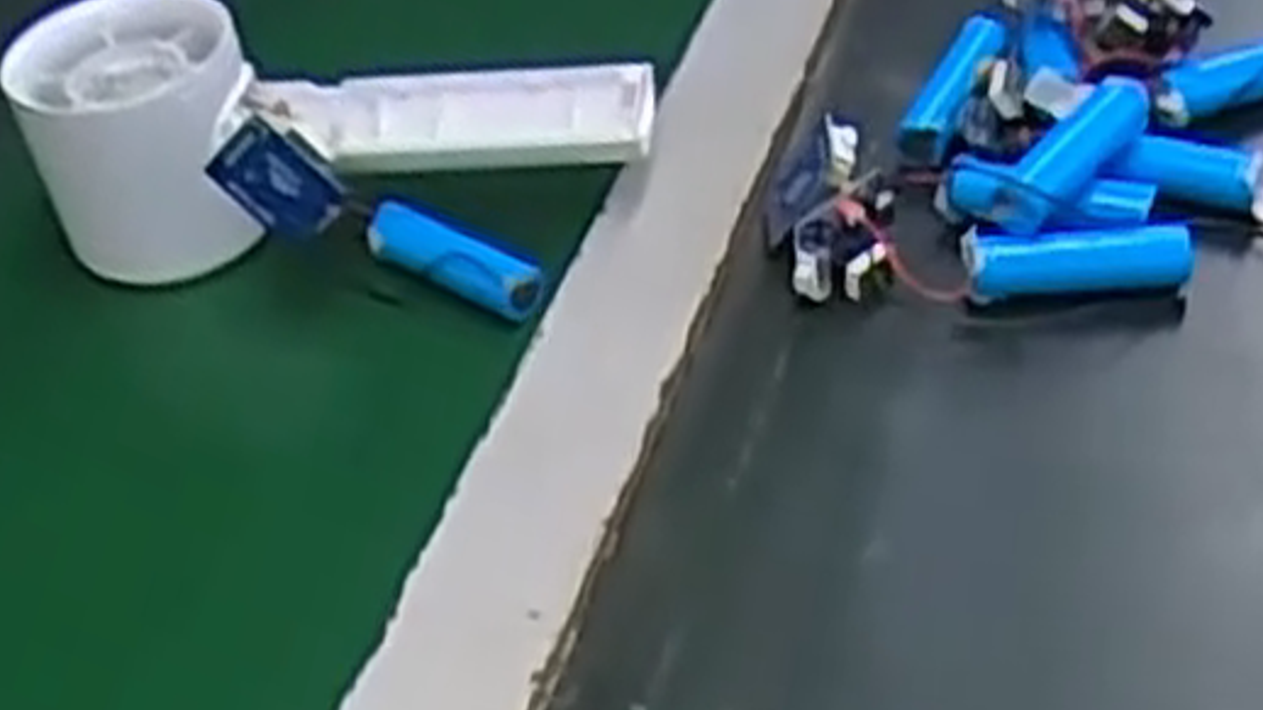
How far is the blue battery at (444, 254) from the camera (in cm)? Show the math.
Endpoints: (369, 220), (539, 302)
Actual size ~ 4.7 cm
Size in the image = sqrt((539 - 369)**2 + (302 - 220)**2) = 189 px
Focal length ~ 1920 px
Depth = focal length * actual size / size in the image = 1920 * 4.7 / 189 = 47.7 cm
